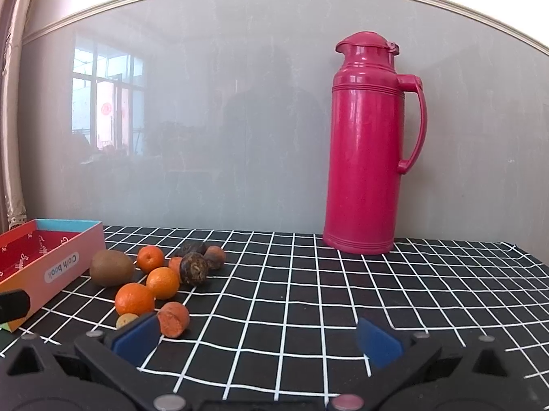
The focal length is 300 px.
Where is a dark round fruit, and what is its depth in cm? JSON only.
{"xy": [194, 267], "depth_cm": 35.6}
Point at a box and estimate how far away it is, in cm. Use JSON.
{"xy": [45, 263], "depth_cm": 29.5}
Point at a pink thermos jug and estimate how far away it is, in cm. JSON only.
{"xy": [367, 166], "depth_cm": 44.5}
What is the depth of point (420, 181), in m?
0.542
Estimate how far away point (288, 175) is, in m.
0.573
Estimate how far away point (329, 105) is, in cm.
52.0
